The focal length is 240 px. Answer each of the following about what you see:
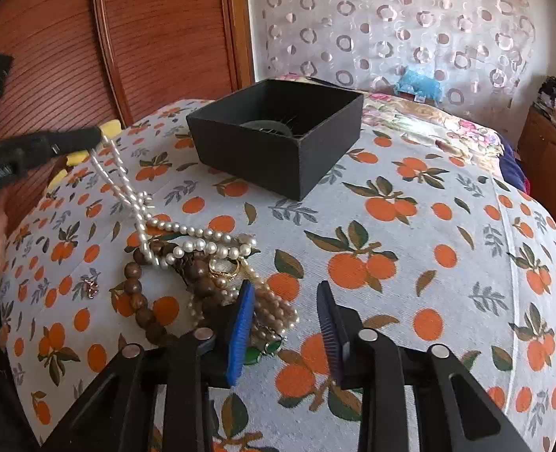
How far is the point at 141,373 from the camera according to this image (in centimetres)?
5.5

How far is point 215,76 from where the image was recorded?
1.088m

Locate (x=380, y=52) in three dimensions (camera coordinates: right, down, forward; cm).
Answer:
(79.1, -136.9, 142.6)

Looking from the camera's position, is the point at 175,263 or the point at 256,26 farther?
the point at 256,26

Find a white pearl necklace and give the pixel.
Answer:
(145,214)

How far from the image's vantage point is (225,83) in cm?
117.8

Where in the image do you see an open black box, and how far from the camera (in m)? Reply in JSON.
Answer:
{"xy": [286, 151], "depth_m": 0.162}

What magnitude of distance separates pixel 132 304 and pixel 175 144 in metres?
0.229

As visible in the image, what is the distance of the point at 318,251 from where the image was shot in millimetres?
161

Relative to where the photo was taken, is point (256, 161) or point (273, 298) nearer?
point (273, 298)

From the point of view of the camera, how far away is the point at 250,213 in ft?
0.625

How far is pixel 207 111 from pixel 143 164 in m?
0.115

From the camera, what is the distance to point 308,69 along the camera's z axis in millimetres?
1825

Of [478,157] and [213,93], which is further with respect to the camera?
[213,93]

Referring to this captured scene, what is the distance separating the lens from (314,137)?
165 mm

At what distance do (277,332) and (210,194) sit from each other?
0.136m

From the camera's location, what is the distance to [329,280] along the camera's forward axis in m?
0.146

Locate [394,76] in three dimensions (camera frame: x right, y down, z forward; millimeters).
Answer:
(923, -1207, 1521)

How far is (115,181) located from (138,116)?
786mm
